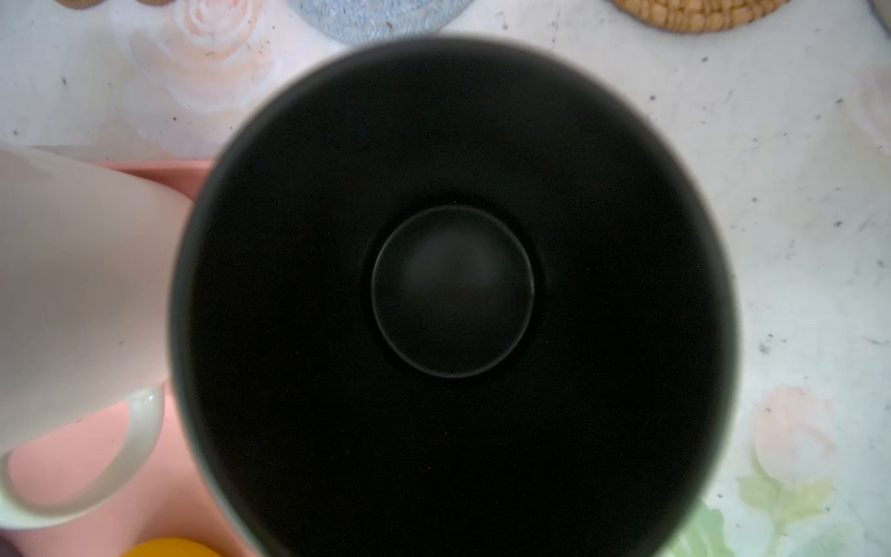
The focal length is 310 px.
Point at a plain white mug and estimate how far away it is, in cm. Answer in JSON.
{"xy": [91, 225], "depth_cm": 8.8}
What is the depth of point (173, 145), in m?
0.144
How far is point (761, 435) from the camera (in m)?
0.140
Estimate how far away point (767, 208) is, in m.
0.129
